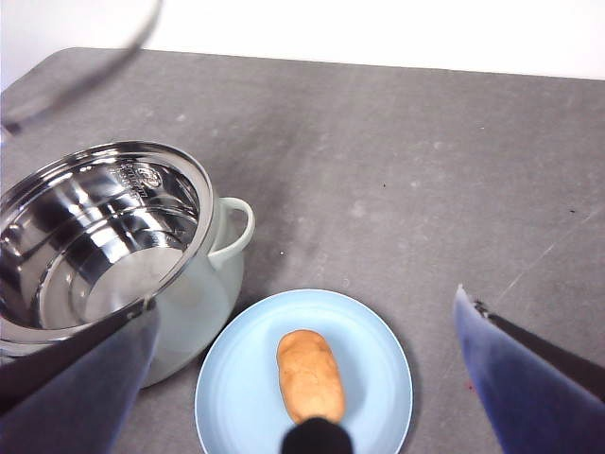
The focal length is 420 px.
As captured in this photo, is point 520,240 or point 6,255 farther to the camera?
point 520,240

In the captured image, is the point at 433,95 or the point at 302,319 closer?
the point at 302,319

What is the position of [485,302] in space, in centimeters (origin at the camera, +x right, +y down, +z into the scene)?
(18.6, 8.1, 45.4)

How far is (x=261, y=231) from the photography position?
21.75 inches

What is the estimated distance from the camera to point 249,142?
0.67 meters

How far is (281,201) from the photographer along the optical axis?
22.89 inches

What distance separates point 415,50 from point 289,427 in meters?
0.62

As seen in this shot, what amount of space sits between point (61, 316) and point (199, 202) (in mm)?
194

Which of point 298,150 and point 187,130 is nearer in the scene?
point 298,150

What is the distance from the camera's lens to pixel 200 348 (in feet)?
1.38

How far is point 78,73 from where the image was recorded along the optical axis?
87.4 centimetres

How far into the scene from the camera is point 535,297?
0.45 m

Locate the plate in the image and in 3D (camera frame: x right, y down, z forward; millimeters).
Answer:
[377,349], at (67, 124, 426)

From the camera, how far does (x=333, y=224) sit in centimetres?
54.5

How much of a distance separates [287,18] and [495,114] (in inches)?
15.49

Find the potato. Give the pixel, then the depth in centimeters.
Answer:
[310, 375], 36.7 centimeters

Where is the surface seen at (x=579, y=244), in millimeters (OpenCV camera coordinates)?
(304, 21, 482)

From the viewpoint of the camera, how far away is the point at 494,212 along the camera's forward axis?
20.71 inches

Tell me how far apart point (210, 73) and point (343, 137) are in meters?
0.33
